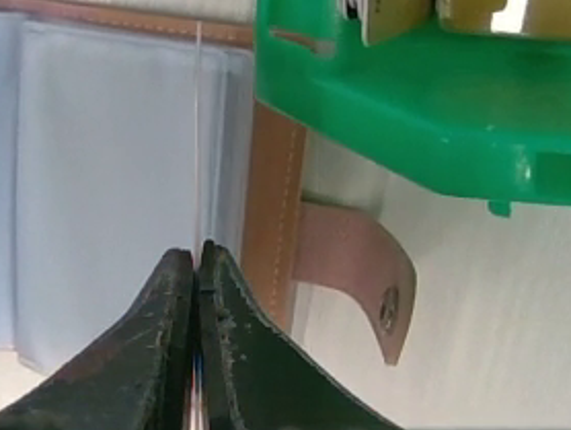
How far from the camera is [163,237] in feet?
0.681

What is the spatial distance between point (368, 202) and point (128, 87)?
0.066 meters

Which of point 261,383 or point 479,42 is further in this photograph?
point 479,42

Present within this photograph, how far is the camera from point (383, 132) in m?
0.127

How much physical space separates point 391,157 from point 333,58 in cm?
2.9

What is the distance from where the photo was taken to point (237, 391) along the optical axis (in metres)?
0.085

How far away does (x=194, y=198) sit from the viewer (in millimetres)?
203

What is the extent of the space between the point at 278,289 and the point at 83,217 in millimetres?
54

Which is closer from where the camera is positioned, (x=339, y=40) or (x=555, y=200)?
(x=555, y=200)

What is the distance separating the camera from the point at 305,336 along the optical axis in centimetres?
21.5

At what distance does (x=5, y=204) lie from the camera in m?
0.212

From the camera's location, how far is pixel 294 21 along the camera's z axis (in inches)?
6.12

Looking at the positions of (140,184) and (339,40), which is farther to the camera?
(140,184)

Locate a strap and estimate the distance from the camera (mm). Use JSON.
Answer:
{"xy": [354, 270], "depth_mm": 202}

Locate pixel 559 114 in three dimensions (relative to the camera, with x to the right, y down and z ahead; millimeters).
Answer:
(40, -15, 121)

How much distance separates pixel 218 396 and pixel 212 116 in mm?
119

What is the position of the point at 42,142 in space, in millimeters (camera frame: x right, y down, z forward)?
(-63, -19, 204)

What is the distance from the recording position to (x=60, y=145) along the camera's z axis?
7.99 inches
